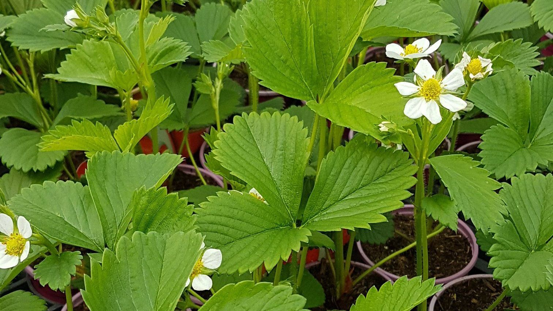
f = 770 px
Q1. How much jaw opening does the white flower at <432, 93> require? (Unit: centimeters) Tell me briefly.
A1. 4.0 cm

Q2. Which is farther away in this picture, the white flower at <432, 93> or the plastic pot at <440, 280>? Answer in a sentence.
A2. The plastic pot is deeper.

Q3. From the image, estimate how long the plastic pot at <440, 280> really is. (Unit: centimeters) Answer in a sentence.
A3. That's around 10.9 cm.

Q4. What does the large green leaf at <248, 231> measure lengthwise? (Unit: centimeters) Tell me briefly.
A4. Somewhere around 6.7 cm.

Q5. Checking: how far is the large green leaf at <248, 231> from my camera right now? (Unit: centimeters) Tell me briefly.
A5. About 47.4 cm from the camera.

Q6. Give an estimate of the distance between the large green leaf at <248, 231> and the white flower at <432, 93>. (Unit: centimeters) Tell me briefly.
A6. Best guess: 14.1 cm.

